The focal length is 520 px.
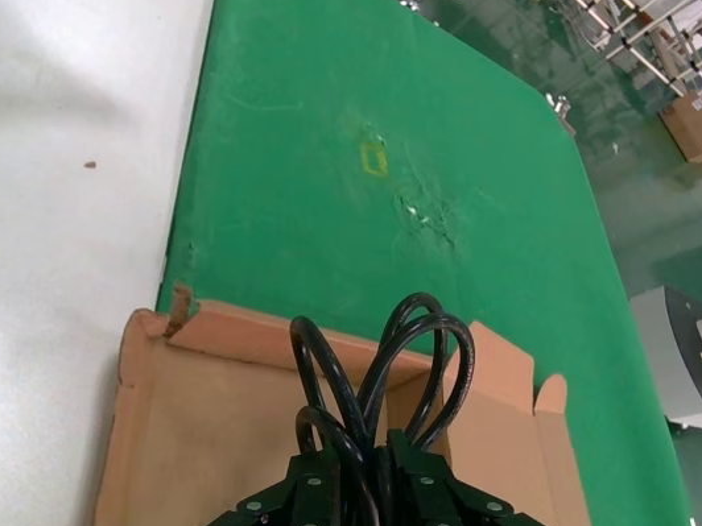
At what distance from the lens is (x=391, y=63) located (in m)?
0.595

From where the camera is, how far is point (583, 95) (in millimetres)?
3669

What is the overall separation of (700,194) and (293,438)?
189.78 inches

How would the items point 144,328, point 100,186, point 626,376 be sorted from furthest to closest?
1. point 626,376
2. point 100,186
3. point 144,328

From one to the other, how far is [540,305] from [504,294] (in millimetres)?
61

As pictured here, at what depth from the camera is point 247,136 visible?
41.2cm

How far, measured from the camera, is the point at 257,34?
1.551ft

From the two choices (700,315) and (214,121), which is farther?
(700,315)

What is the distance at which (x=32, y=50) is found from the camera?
33.7cm

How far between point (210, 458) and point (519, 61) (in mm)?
3474

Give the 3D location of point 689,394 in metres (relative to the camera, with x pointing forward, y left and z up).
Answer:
(1.918, -1.230, -0.480)

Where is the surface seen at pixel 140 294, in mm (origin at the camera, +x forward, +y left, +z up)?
(311, 129, -19)

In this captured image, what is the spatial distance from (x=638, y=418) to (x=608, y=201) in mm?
2879

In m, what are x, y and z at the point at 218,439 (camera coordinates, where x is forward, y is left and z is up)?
(0.294, 0.077, -0.102)

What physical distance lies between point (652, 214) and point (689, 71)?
7.266 ft

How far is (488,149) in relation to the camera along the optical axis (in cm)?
65.1

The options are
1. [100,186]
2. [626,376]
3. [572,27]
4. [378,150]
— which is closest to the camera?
[100,186]

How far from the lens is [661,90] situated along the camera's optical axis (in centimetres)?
490.0

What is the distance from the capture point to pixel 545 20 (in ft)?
12.725

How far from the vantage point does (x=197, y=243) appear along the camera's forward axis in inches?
13.39

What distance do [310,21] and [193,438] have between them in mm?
432

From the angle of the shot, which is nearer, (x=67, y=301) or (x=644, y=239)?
(x=67, y=301)
